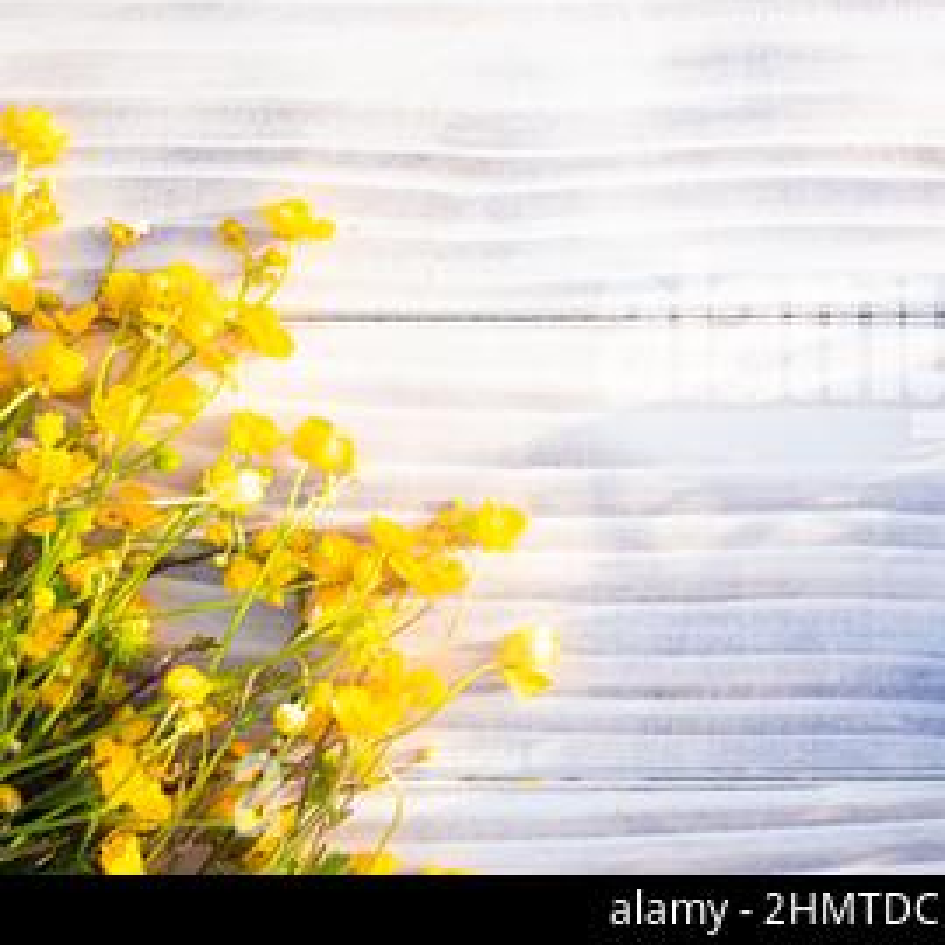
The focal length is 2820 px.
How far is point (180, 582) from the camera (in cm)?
66.1
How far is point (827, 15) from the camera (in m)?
0.661
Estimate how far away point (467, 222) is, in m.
0.664
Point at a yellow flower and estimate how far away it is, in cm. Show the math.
Pixel: (418, 561)
Endpoints: (369, 523), (460, 589)
Span in the image = √((460 − 369)² + (589 − 523)²) = 112 px
Real span ≈ 2.5 cm
Depth = focal length × real span ÷ span in the image = 2820 × 2.5 ÷ 112 = 62.9 cm
